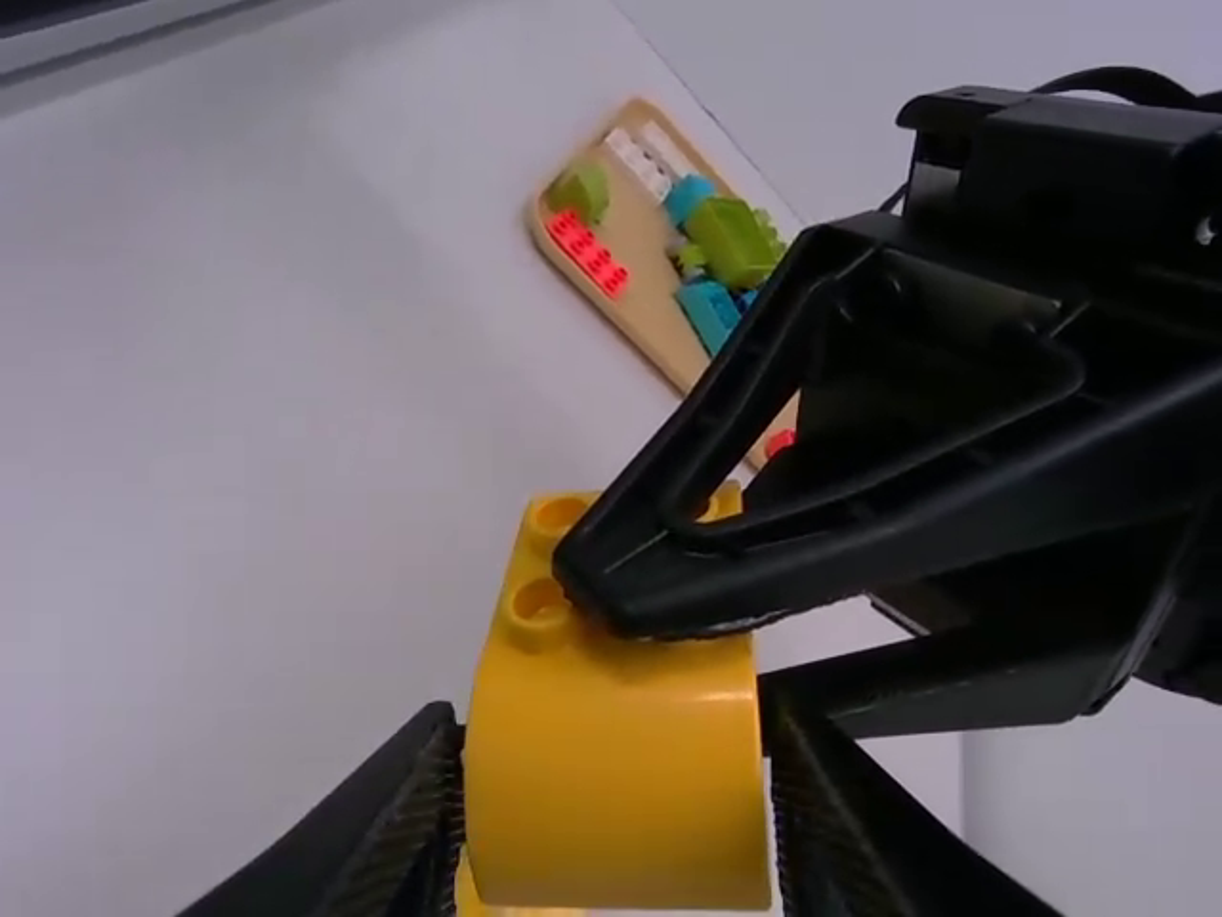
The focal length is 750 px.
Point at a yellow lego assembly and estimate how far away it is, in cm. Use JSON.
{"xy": [617, 814], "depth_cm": 7.6}
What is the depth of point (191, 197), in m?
0.33
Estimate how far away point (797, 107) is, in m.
0.72
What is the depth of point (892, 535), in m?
0.08
